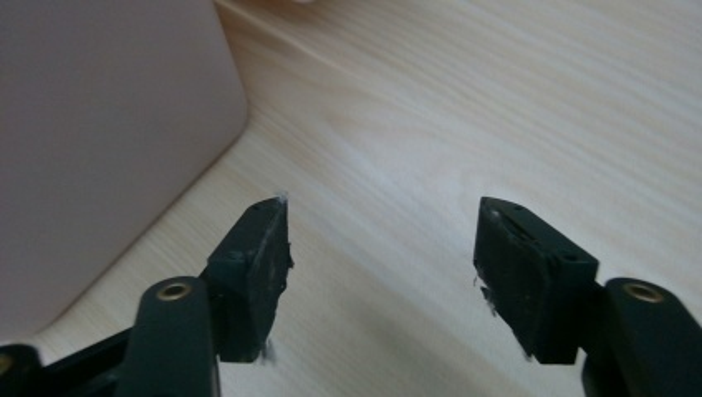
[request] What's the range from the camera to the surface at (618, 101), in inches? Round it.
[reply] 8 inches
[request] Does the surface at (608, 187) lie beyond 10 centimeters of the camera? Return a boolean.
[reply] True
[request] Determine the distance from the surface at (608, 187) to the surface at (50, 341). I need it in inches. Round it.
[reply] 10 inches
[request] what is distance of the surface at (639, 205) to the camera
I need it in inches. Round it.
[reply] 7 inches
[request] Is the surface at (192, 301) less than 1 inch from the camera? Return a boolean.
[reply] False
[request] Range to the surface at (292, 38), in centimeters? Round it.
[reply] 21 centimeters
